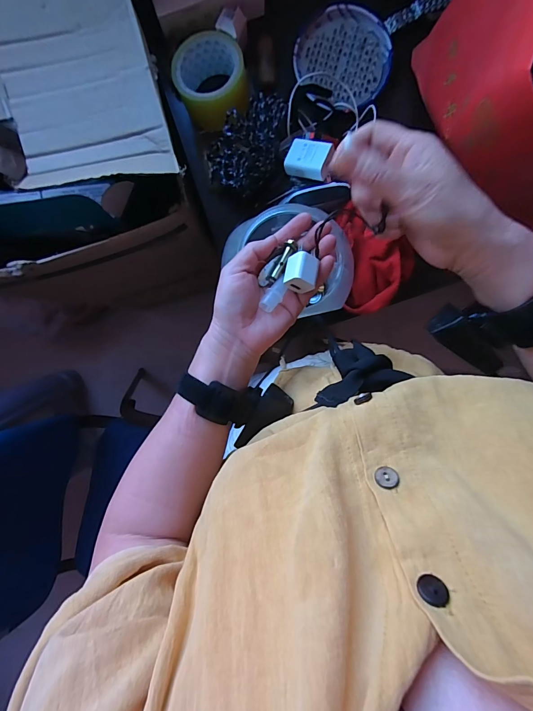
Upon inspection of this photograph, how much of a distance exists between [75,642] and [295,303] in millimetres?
293

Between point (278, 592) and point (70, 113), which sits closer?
point (278, 592)

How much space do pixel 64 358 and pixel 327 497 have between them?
4.099ft

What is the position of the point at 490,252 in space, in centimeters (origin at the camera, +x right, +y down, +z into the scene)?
(16.0, -7.3, 24.6)

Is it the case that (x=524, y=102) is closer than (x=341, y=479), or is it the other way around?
(x=341, y=479)

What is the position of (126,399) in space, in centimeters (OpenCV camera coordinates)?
(-38.7, 12.1, 95.3)

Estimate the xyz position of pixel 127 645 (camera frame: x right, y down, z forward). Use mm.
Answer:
(-70, 147, 174)

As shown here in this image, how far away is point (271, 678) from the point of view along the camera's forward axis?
0.145 metres

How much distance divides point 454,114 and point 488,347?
0.334 m

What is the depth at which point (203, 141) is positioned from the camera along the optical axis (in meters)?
0.529

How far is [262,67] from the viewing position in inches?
20.01

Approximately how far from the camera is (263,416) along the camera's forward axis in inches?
13.08

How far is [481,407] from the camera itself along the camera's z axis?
20.2 cm

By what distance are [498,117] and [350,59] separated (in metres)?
0.287

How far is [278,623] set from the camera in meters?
0.161

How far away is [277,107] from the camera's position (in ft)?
1.578

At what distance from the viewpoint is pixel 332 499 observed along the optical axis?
0.180 metres

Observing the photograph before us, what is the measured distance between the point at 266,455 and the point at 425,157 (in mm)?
240

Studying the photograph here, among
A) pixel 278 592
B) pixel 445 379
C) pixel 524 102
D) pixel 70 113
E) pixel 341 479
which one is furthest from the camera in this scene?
pixel 70 113

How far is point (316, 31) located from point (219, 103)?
202mm

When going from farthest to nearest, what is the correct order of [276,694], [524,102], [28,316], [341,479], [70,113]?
[28,316] → [70,113] → [524,102] → [341,479] → [276,694]

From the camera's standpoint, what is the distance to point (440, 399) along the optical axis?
0.214 metres

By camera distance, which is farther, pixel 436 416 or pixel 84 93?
pixel 84 93
